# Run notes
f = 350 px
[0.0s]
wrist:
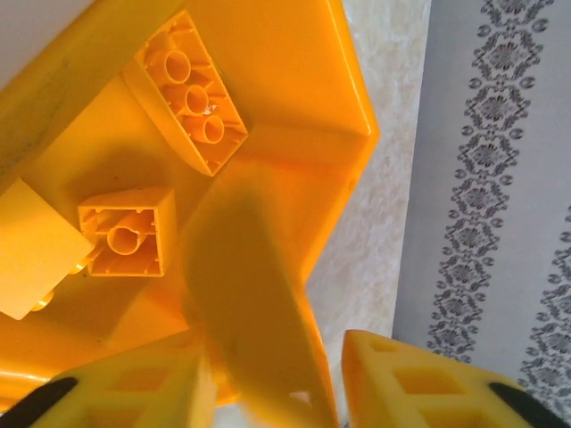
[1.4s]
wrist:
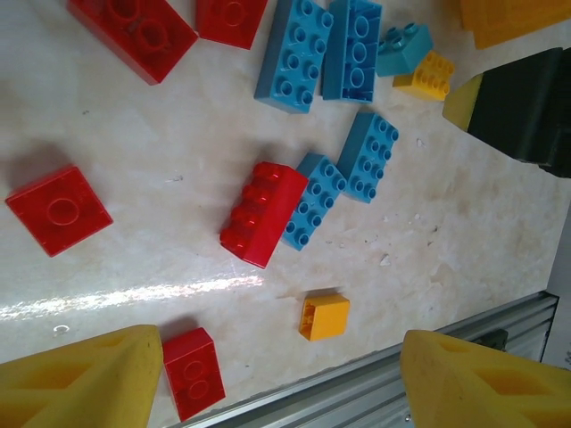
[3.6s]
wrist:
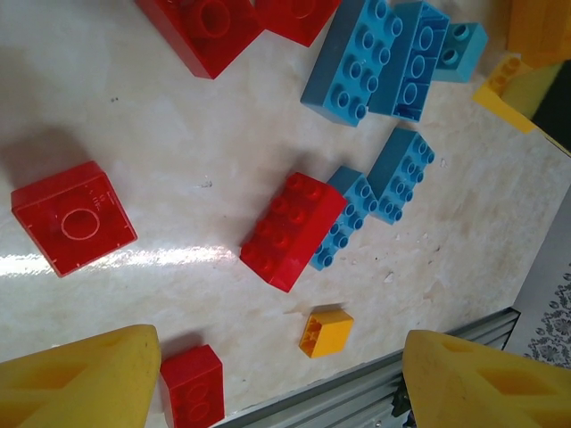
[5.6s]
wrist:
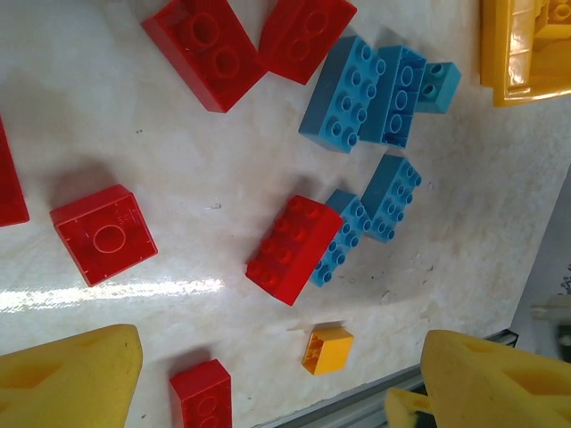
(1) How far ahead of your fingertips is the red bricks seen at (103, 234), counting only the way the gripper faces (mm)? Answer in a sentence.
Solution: The along-axis distance from the fingertips to the red bricks seen at (103, 234) works out to 59 millimetres.
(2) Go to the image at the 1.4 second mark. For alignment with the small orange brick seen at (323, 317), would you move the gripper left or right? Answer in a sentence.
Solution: Horizontally, the small orange brick seen at (323, 317) is offset from the gripper to the right.
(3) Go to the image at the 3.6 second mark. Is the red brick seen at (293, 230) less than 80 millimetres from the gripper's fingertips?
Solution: no
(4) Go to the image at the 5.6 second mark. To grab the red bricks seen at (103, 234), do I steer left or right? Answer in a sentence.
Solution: To bring the tool in line with the red bricks seen at (103, 234), nudge it left.
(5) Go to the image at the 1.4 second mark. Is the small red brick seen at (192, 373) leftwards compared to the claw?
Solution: yes
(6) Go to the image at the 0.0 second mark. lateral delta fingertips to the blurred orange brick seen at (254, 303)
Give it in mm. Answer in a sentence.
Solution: The side-to-side move that centers the gripper on the blurred orange brick seen at (254, 303) is 7 millimetres to the left.
